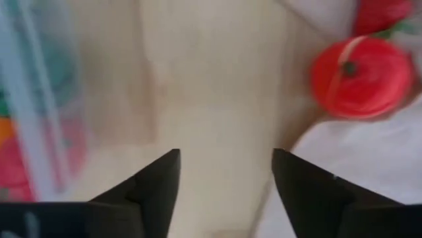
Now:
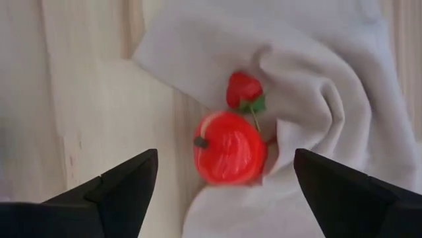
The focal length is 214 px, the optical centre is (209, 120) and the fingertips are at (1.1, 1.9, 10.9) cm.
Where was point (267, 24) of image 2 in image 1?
out of view
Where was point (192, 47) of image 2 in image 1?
out of view
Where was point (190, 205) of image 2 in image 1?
[299, 139]
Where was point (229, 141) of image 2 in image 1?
[381, 68]
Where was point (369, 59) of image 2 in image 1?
out of view
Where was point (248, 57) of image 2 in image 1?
out of view
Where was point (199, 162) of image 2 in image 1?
[334, 95]
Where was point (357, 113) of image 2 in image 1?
out of view
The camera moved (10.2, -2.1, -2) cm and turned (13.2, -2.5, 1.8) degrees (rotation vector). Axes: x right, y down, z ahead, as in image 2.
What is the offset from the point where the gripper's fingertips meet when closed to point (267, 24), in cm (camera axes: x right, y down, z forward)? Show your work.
Same point in image 1: out of view, so can't triangulate
Estimated depth ≈ 17.2 cm
Right of the camera = (x - centre x) · depth / focal length = (267 - 209) · 17.2 / 214 = 4.7 cm
Down from the camera = (y - centre y) · depth / focal length = (24 - 120) · 17.2 / 214 = -7.7 cm
From the fingertips = (right, down, depth) - fingertips = (4.7, -7.7, 17.2) - (1.1, 1.9, 10.9) = (3.6, -9.6, 6.3) cm
If I closed now, would that point be between the fingertips? no
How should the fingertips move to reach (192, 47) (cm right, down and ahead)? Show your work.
Same point in image 1: out of view, so can't triangulate
Estimated depth ≈ 18.5 cm
Right of the camera = (x - centre x) · depth / focal length = (192 - 209) · 18.5 / 214 = -1.5 cm
Down from the camera = (y - centre y) · depth / focal length = (47 - 120) · 18.5 / 214 = -6.3 cm
From the fingertips = (right, down, depth) - fingertips = (-1.5, -6.3, 18.5) - (1.1, 1.9, 10.9) = (-2.6, -8.2, 7.6) cm
If I closed now, would that point be between the fingertips? no
